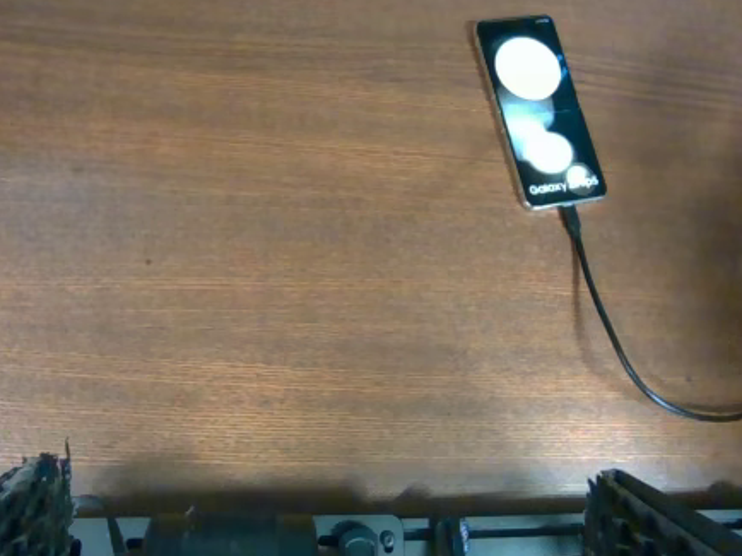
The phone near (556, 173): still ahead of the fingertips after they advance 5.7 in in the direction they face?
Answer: Yes.
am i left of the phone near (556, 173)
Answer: Yes.
